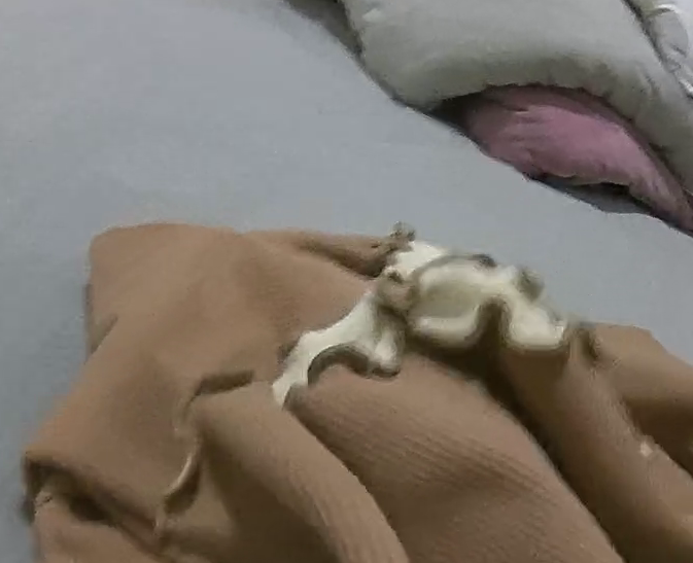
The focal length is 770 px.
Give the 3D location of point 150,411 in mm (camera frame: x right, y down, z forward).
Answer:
(-50, 32, 191)

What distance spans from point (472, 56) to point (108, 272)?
1.693ft

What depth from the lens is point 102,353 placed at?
209 millimetres

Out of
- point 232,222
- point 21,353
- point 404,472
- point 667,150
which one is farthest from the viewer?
point 667,150

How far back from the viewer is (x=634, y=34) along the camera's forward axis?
696 millimetres

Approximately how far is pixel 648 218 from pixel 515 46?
0.223m

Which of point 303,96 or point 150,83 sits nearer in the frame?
point 150,83

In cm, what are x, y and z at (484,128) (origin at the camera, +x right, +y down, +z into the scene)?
(13.1, -15.2, 73.1)

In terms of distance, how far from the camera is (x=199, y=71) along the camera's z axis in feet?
1.959

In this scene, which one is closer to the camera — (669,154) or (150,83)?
(150,83)

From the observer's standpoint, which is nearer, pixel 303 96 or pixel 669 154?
pixel 303 96

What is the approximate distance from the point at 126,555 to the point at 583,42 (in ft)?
2.076

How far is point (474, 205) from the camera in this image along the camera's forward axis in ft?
1.862

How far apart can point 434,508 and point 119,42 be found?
54.4 cm

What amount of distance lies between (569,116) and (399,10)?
0.670ft

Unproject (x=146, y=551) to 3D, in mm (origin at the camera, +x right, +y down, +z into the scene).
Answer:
(-50, 64, 175)

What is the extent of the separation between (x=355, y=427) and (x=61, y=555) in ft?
0.273

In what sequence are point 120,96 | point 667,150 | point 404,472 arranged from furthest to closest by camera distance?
point 667,150 > point 120,96 > point 404,472

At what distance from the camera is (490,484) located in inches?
6.38

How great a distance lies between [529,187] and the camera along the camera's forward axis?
0.670m

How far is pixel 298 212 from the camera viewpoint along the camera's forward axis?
0.439m

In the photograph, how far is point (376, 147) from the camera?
23.47 inches

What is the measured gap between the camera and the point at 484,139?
730 mm
